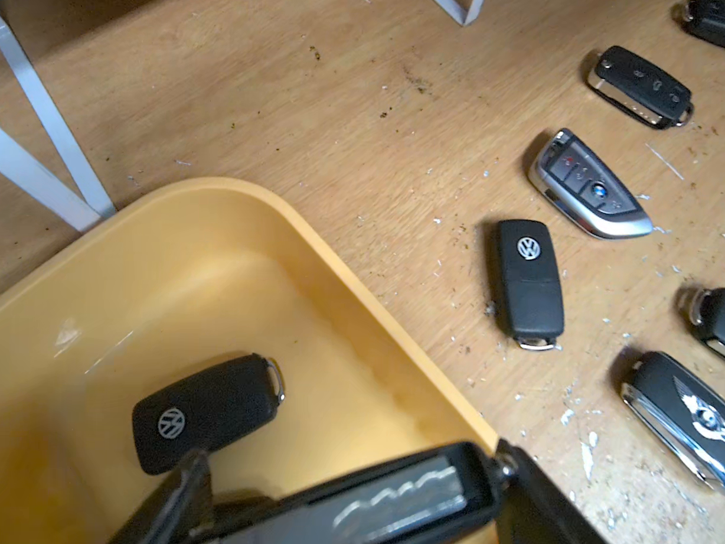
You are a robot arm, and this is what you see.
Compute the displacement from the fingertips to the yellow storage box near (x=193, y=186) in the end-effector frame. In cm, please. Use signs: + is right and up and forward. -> -6.7, 2.9, 10.5
